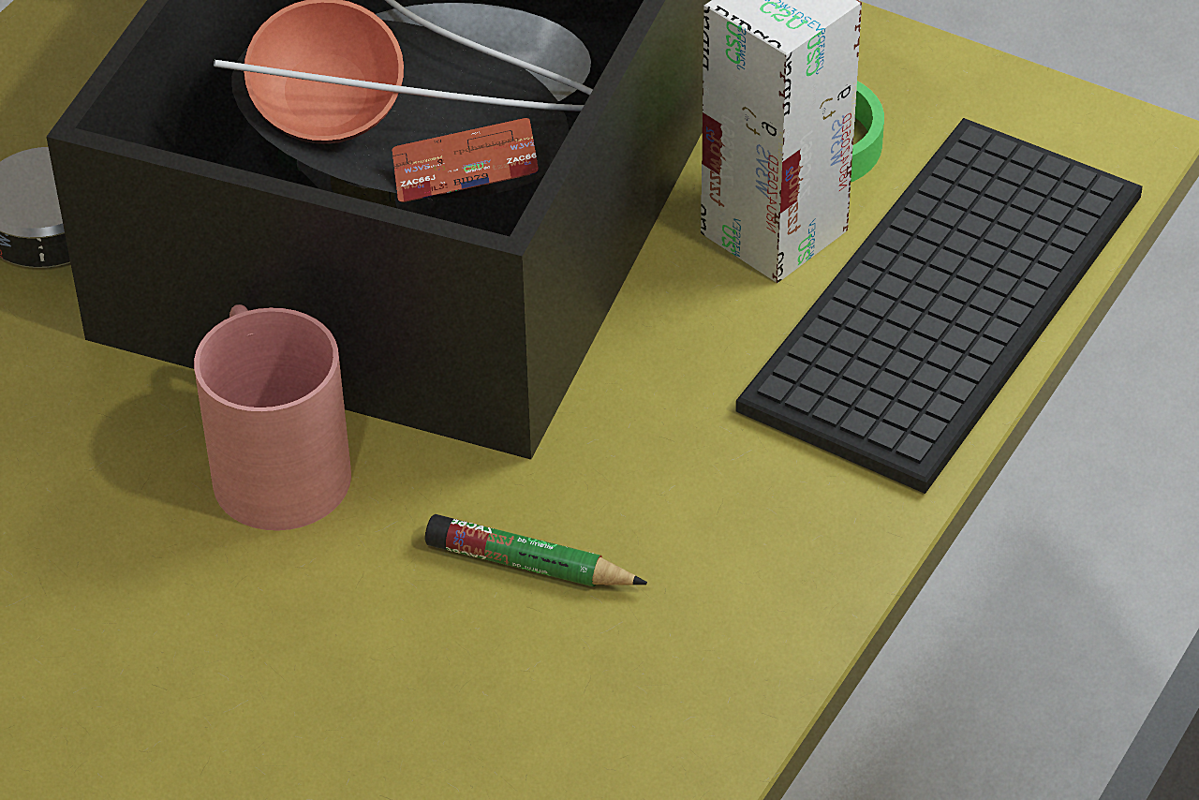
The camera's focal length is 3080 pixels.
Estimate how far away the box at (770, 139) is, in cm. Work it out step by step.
Real size ≈ 9.4 cm
Endpoints: (703, 139), (852, 141)
Size in the image = √((852 − 703)² + (141 − 139)²) = 149 px
Depth = focal length × real size / size in the image = 3080 × 9.4 / 149 = 194.3 cm
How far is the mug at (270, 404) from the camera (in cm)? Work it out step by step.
Real size ≈ 13.1 cm
Endpoints: (260, 308), (284, 529)
Size in the image = √((284 − 260)² + (529 − 308)²) = 222 px
Depth = focal length × real size / size in the image = 3080 × 13.1 / 222 = 181.7 cm
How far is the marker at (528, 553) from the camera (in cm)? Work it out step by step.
Real size ≈ 13.4 cm
Endpoints: (426, 528), (647, 583)
Size in the image = √((647 − 426)² + (583 − 528)²) = 228 px
Depth = focal length × real size / size in the image = 3080 × 13.4 / 228 = 181.0 cm
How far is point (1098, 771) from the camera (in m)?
2.643
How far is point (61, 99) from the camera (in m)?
2.090
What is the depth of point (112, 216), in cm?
183.8
